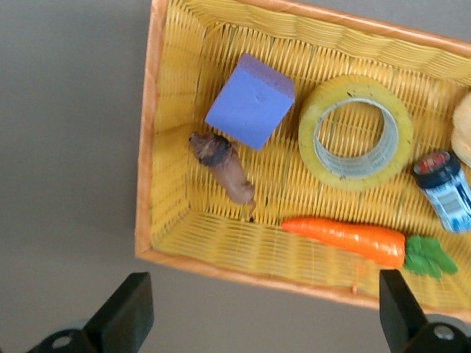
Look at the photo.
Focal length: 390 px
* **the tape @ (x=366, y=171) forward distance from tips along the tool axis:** 9.1 inches.
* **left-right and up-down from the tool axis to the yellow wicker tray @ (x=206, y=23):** Left by 2.8 inches, up by 5.6 inches.
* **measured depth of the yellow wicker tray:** 14.7 inches.
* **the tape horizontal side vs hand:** Right.
